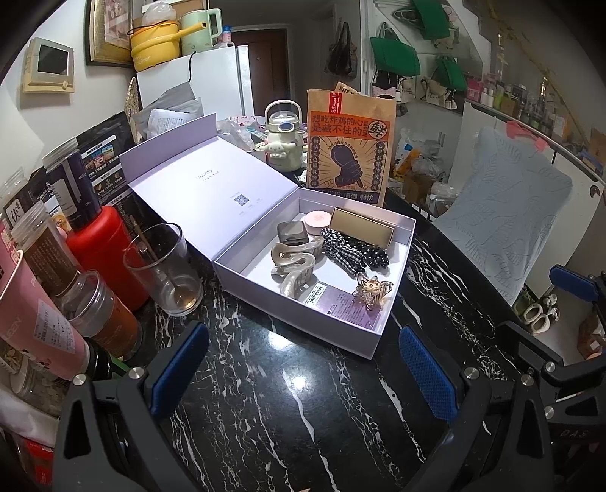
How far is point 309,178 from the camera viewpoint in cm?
41.5

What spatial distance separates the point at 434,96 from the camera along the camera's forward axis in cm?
166.5

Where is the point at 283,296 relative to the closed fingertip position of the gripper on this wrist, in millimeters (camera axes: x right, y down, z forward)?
(-20, 9, 117)

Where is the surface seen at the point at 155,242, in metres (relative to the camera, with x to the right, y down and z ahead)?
(-0.204, -0.019, 0.278)

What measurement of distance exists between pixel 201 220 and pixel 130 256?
4.51 inches

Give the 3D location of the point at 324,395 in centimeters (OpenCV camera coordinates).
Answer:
(2.4, 15.0, 21.7)

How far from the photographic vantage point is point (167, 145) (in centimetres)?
33.4

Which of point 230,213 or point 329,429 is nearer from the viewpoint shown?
point 329,429

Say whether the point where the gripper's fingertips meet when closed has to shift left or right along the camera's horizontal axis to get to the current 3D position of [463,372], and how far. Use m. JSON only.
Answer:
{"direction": "right", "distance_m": 0.060}

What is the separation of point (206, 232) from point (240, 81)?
2.972 feet

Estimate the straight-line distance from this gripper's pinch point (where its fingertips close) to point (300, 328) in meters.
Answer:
0.154

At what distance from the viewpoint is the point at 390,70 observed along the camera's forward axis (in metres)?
1.334

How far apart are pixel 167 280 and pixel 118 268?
0.093 metres

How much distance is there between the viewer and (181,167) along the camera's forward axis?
1.149ft

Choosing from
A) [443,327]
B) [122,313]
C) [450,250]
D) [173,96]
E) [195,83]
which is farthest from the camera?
[195,83]

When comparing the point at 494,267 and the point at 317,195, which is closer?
the point at 317,195

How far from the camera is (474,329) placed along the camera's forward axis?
0.252 meters

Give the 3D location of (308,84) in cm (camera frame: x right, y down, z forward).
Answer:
(9.2, -235.8, 257.1)

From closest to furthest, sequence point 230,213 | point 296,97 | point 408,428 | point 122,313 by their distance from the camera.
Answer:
point 408,428 < point 122,313 < point 230,213 < point 296,97

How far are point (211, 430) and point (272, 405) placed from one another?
77mm

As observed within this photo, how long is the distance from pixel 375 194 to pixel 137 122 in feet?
2.152

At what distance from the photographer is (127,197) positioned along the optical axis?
308 mm

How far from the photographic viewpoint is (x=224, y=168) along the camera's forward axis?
14.92 inches

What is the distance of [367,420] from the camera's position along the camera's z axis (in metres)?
0.192

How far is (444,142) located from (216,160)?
2.212 m

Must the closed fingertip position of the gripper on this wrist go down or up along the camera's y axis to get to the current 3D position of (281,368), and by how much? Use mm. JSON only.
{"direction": "down", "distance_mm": 93}

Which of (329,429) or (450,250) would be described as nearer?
(329,429)
